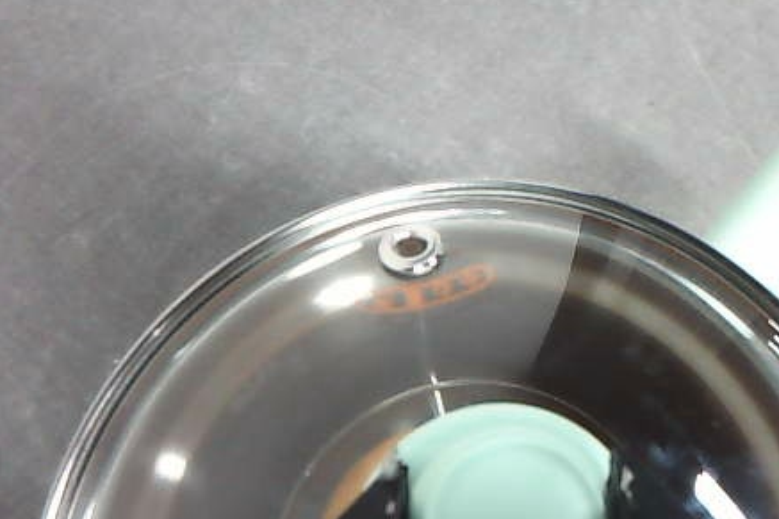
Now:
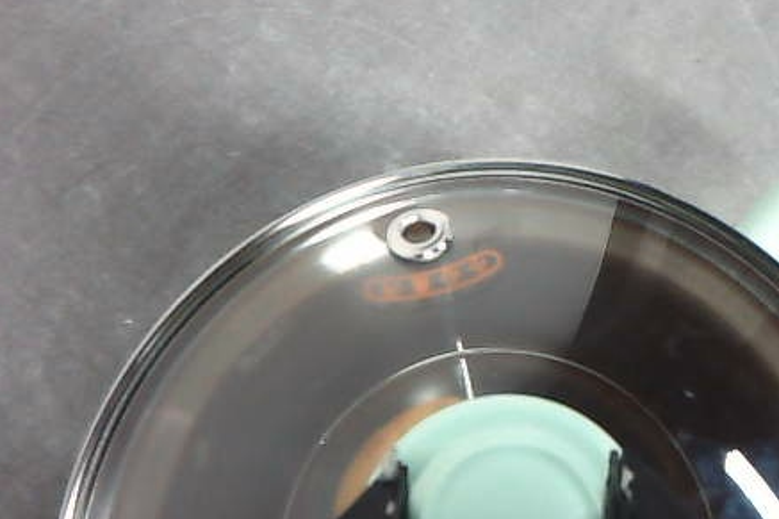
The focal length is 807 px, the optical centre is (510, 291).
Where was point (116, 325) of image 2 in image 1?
[105, 365]
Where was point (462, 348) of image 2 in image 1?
[436, 381]
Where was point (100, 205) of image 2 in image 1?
[88, 252]
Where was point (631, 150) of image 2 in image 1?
[591, 188]
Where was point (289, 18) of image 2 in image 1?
[267, 71]
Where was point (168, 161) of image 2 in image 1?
[153, 208]
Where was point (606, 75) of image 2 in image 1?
[566, 118]
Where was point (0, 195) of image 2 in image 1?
out of view
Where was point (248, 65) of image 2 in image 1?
[228, 115]
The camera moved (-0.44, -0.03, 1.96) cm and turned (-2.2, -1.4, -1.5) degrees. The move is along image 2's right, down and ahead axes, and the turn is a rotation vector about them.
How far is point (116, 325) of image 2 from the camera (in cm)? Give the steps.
In image 1: (105, 365)
Lens distortion: small
Without the rotation = (105, 365) rotated by (2.2, 1.4, 1.5) degrees = (129, 323)
Shift in x = 129 − 116 = 13 px
Pixels from centre = 129 − 510 = -381 px
Depth = (focal length × move right − pixels from centre × move ahead) ÷ shift = (807 × (-0.44) − (-381) × 1.96) ÷ 13 = (-355.08 − (-746.76)) ÷ 13 = 391.68 ÷ 13 = 30.1 cm
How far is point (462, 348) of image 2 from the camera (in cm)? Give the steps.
In image 1: (436, 381)
Lens distortion: small
Without the rotation = (436, 381) rotated by (2.2, 1.4, 1.5) degrees = (454, 348)
Shift in x = 454 − 462 = -8 px, too small to triangulate
Depth by eye ≈ 18.1 cm
